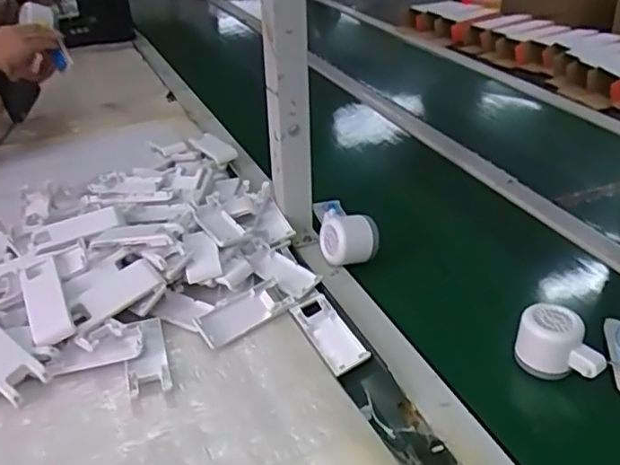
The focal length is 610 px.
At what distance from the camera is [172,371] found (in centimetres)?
58.3

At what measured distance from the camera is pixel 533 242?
110.0 centimetres

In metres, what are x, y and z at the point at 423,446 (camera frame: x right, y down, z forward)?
(0.096, 0.180, 0.506)

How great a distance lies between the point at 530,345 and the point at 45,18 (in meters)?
0.991

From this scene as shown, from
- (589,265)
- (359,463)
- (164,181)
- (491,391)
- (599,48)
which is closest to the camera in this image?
(359,463)

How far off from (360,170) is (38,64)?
825 mm

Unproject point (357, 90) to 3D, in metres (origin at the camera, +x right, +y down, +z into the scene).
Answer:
(0.111, -0.330, 1.406)

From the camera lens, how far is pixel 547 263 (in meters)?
1.096

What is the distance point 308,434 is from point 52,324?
0.284 meters

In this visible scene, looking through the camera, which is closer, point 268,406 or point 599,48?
point 268,406

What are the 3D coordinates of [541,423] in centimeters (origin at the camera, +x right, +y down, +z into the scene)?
(24.0, 19.8, 61.7)

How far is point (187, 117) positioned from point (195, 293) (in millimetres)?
555

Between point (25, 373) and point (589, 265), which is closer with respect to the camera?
point (25, 373)

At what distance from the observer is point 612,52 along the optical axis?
135.2cm

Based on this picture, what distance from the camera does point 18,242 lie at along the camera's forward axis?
2.423 feet

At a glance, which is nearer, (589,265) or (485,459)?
(485,459)

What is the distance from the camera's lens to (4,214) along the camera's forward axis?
2.678ft

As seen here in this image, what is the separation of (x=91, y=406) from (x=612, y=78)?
1.158 metres

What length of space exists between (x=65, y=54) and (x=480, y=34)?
3.328 ft

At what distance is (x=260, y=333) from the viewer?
0.630 metres

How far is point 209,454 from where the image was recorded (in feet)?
1.661

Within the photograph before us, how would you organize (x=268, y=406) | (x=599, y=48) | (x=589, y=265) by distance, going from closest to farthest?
(x=268, y=406) → (x=589, y=265) → (x=599, y=48)

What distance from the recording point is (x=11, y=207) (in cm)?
82.0
